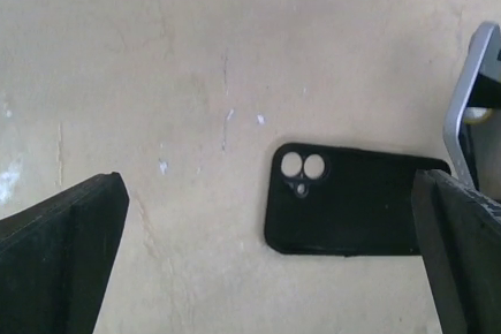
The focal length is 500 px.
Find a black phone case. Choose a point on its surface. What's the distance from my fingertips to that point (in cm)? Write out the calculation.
Where the fingertips would meet: pixel (270, 182), depth: about 14.8 cm
Black phone case: pixel (351, 219), depth: about 36.1 cm
Ahead = object depth - fingertip depth = 36.1 - 14.8 = 21.3 cm
Right of the fingertips: about 4.8 cm
Down from the fingertips: about 6.3 cm
Total distance = sqrt(ahead^2 + right^2 + down^2) = sqrt(21.3^2 + 4.8^2 + 6.3^2) = 22.7 cm
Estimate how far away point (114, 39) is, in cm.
29.7
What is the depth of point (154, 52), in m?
0.307
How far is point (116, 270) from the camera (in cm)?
29.4
